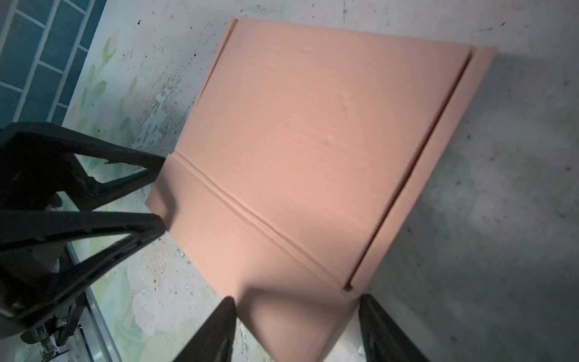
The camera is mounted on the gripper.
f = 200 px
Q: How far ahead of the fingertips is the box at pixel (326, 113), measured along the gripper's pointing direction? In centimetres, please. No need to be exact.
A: To be level with the box at pixel (326, 113), the gripper must still advance 4 cm.
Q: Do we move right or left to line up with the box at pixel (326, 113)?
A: With the gripper as reference, the box at pixel (326, 113) sits to the right.
